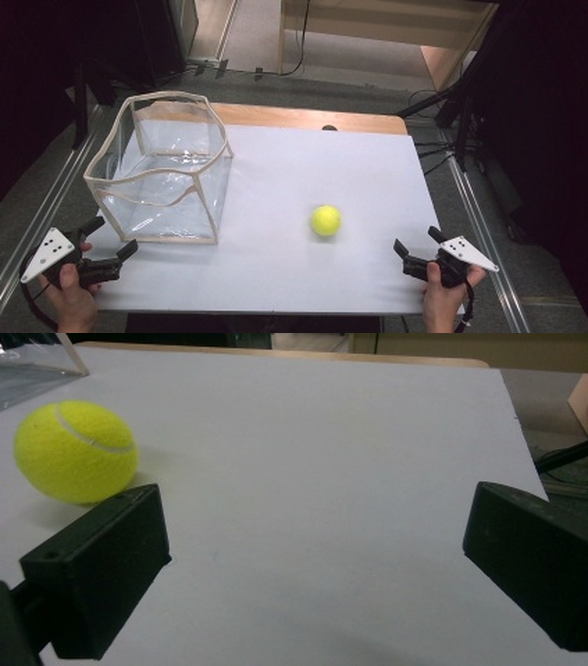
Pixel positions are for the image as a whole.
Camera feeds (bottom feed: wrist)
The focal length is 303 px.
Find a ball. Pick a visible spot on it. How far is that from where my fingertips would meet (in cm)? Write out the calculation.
Where the fingertips would meet: at (317, 517), depth ≈ 11.2 cm
Ball: at (74, 452), depth ≈ 17.1 cm
Ahead = object depth - fingertip depth = 17.1 - 11.2 = 5.9 cm
Right of the fingertips ≈ -13.4 cm
Down from the fingertips ≈ -3.4 cm
Total distance = sqrt(ahead^2 + right^2 + down^2) = sqrt(5.9^2 + (-13.4)^2 + (-3.4)^2) = 15.0 cm
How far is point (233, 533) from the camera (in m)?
0.18
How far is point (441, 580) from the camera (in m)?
0.15
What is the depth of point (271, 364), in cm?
40.5
